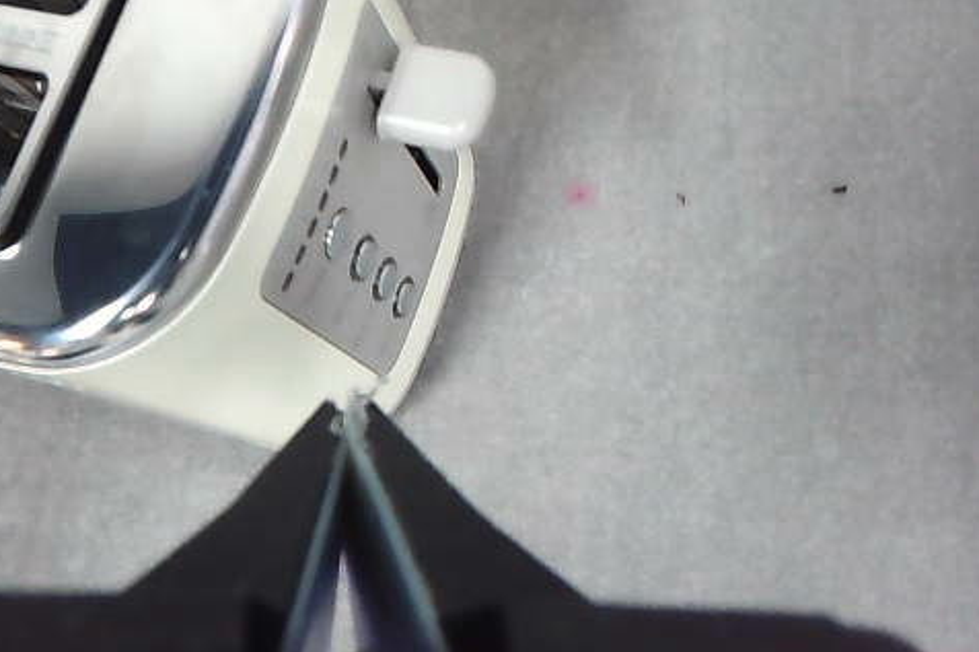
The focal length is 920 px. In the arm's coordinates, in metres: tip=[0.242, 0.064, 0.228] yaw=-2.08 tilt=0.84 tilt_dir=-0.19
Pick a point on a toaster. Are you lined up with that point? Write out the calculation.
Toaster: pixel (70, 99)
Where the gripper would land, going straight down: (563, 555)
Gap right in the image ≈ -0.084 m
Gap up in the image ≈ 0.087 m
Image right, in the arm's axes = (cos(yaw), sin(yaw)) = (cos(-2.08), sin(-2.08)) = (-0.487, -0.873)
Image up, in the arm's axes = (-sin(yaw), cos(yaw)) = (0.873, -0.487)
Move = gap right × image right + gap up × image up = -0.084 × (-0.487, -0.873) + 0.087 × (0.873, -0.487) = (0.117, 0.031) m
Goal = tip + move = (0.242, 0.064) + (0.117, 0.031) = (0.359, 0.095) m
Length of the move = √(0.117² + 0.031²) = 0.121 m
Lined up (within 0.02 m)? 0.121 ≥ 0.02, so no
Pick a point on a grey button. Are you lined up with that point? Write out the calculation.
Grey button: pixel (404, 295)
Where the gripper would land, going straight down: (563, 555)
Gap right in the image ≈ -0.037 m
Gap up in the image ≈ 0.075 m
Image right, in the arm's axes = (cos(yaw), sin(yaw)) = (cos(-2.08), sin(-2.08)) = (-0.487, -0.873)
Image up, in the arm's axes = (-sin(yaw), cos(yaw)) = (0.873, -0.487)
Move = gap right × image right + gap up × image up = -0.037 × (-0.487, -0.873) + 0.075 × (0.873, -0.487) = (0.083, -0.004) m
Goal = tip + move = (0.242, 0.064) + (0.083, -0.004) = (0.325, 0.060) m
Length of the move = √(0.083² + (-0.004)²) = 0.083 m
Lined up (within 0.02 m)? 0.083 ≥ 0.02, so no
